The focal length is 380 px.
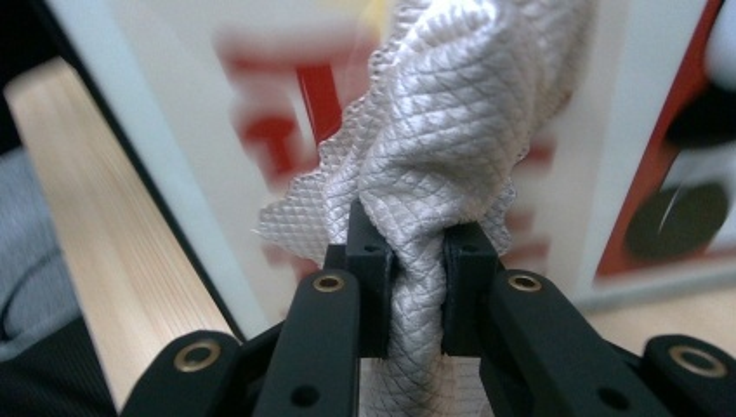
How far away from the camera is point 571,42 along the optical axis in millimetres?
75

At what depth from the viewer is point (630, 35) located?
3.77 inches

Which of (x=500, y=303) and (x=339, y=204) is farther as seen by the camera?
(x=339, y=204)

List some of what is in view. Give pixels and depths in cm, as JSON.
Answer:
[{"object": "bunched white cloth", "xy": [452, 131], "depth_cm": 7.2}]

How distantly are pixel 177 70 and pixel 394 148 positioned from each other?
2.83 inches

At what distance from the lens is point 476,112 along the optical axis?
7.0cm

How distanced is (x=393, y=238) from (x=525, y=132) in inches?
1.39

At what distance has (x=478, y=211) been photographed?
8.6 cm

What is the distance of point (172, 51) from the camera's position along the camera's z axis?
103mm

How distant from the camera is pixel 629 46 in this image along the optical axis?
97 millimetres

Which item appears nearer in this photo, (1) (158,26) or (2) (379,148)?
(2) (379,148)

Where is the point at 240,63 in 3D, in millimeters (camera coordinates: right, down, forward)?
(-36, -41, 106)

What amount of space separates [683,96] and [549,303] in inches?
3.28

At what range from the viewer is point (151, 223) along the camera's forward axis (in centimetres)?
23.7

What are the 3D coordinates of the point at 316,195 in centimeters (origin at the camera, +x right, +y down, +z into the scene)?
(-1.5, -0.4, 11.3)

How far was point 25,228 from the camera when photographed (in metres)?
1.157

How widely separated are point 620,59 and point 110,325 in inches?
9.68

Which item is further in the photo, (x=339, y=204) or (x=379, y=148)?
(x=339, y=204)
